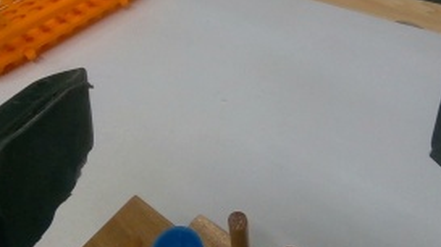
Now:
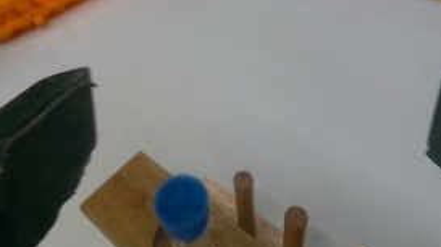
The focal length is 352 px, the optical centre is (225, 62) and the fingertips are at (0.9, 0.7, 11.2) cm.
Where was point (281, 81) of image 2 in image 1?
[274, 112]
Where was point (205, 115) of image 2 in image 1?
[199, 149]
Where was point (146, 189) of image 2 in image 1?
[142, 235]
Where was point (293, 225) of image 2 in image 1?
out of view
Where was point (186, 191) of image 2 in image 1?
[181, 242]
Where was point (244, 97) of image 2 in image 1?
[237, 130]
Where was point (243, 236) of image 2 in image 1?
out of view
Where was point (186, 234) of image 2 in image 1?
out of view
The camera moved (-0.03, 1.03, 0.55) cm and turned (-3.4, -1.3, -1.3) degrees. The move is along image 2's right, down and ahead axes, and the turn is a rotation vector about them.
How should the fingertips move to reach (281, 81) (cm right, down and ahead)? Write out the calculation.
In image 1: (274, 112)
Lens distortion: small
With the camera's turn undone = (274, 112) rotated by (3.4, 1.3, 1.3) degrees = (281, 92)
Shift in y = 92 - 81 = 11 px
Pixels from centre = 92 - 62 = 30 px
Depth = (focal length · move down - pixels from centre · move ahead) / shift = (352 · 1.03 - 30 · 0.55) / 11 = (362.56 - 16.5) / 11 = 346.06 / 11 = 31.5 cm
Right of the camera = (x - centre x) · depth / focal length = (281 - 225) · 31.5 / 352 = 5.0 cm
Down from the camera = (y - centre y) · depth / focal length = (81 - 62) · 31.5 / 352 = 1.7 cm
Offset = (right, down, depth) - fingertips = (5.0, 1.7, 31.5) - (0.9, 0.7, 11.2) = (4.1, 1.0, 20.3) cm
Between the fingers? no
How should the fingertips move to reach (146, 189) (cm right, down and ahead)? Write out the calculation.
In image 1: (142, 235)
Lens distortion: small
With the camera's turn undone = (142, 235) rotated by (3.4, 1.3, 1.3) degrees = (149, 207)
Shift in y = 207 - 189 = 18 px
Pixels from centre = 207 - 62 = 145 px
Depth = (focal length · move down - pixels from centre · move ahead) / shift = (352 · 1.03 - 145 · 0.55) / 18 = (362.56 - 79.75) / 18 = 282.81 / 18 = 15.7 cm
Right of the camera = (x - centre x) · depth / focal length = (146 - 225) · 15.7 / 352 = -3.5 cm
Down from the camera = (y - centre y) · depth / focal length = (189 - 62) · 15.7 / 352 = 5.7 cm
Offset = (right, down, depth) - fingertips = (-3.5, 5.7, 15.7) - (0.9, 0.7, 11.2) = (-4.4, 5.0, 4.5) cm
Between the fingers? no
